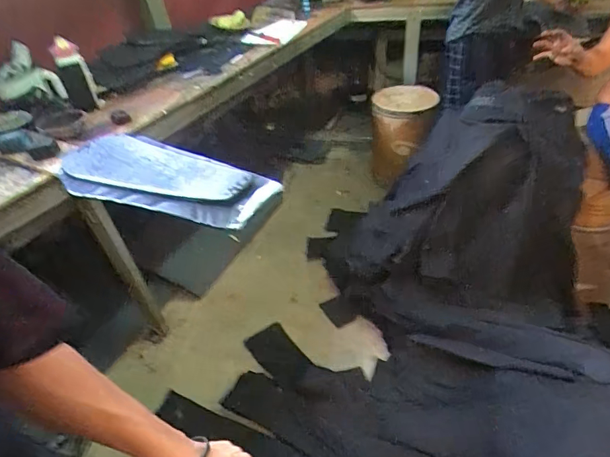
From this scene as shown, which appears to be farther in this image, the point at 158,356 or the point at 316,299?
the point at 316,299

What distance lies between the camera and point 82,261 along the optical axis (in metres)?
1.435

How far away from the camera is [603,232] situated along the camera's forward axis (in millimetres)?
1938

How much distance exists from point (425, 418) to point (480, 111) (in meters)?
1.082

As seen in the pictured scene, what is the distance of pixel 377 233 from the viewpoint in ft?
5.893

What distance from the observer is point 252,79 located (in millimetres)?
1709

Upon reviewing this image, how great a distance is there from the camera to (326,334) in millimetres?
1798

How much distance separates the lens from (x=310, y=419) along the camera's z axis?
145.0cm

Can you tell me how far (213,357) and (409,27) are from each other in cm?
219.2

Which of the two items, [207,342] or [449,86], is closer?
[207,342]

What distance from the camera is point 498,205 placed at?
5.165 ft

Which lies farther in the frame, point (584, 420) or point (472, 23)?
point (472, 23)

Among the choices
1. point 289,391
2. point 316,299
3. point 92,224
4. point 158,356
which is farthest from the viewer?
point 316,299

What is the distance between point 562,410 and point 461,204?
0.766m

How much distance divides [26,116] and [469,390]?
1665 millimetres

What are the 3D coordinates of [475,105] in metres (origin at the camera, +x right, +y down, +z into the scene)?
(0.619, -0.445, 1.528)

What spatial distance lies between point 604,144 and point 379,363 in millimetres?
1332

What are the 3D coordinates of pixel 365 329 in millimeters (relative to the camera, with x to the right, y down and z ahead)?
(249, 418, 1749)

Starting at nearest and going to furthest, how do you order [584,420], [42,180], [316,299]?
1. [584,420]
2. [42,180]
3. [316,299]

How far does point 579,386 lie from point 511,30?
191.1 centimetres

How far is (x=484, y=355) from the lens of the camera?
137.8cm

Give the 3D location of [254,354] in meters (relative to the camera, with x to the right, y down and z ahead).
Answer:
(-0.193, 0.488, 1.632)

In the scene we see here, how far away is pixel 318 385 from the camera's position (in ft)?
5.044
